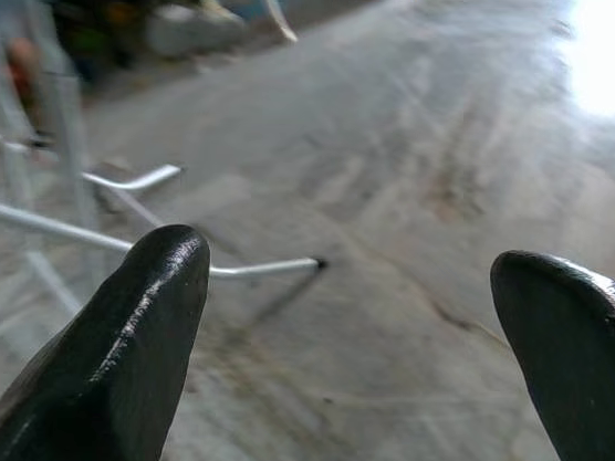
Prompt: Estimate the distance from the camera to the point at column 273, row 385. Tell me briefly.
Response: Maybe 32.6 inches.

Prompt: Estimate the distance from the camera to the point at column 306, row 404. Tell me briefly.
Response: Maybe 31.5 inches.

Prompt: Estimate the distance from the camera to the point at column 449, row 351. Tell me briefly.
Response: Maybe 31.4 inches.

Prompt: Estimate the distance from the camera to the point at column 439, row 329. Tell me briefly.
Response: Maybe 32.3 inches.

Prompt: Estimate the distance from the camera to the point at column 212, row 387. Tell me briefly.
Response: Maybe 33.3 inches.

Prompt: Estimate the distance from the camera to the point at column 614, row 163. Tell me briefly.
Response: Maybe 37.9 inches.

Prompt: what depth is the point at column 457, row 126 at
Tell me briefly.
Response: 44.5 inches.

Prompt: Based on this photo, what's the distance between the point at column 273, row 385 and the point at column 439, row 329? Tell me briefly.
Response: Around 12.6 inches, point to point.

